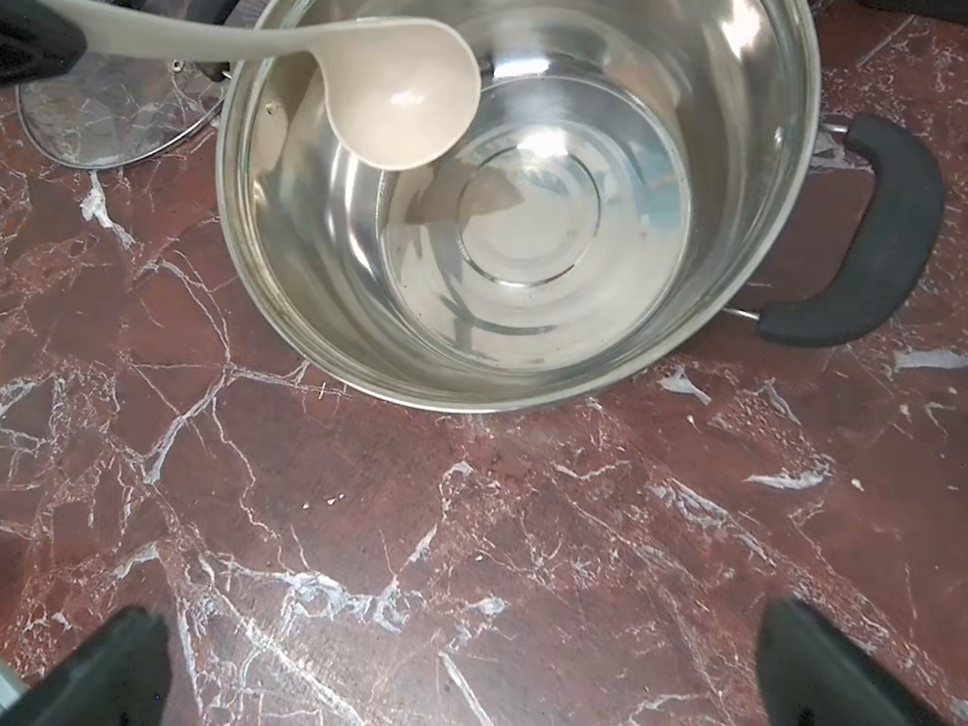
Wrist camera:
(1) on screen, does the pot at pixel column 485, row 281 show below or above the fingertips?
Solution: above
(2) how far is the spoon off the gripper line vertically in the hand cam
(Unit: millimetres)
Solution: up: 29 millimeters
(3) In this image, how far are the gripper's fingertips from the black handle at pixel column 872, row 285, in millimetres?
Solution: roughly 177 millimeters
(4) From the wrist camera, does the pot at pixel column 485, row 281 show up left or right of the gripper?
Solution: right
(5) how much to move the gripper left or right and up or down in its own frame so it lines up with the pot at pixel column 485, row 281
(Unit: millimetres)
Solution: right: 16 millimeters / down: 82 millimeters
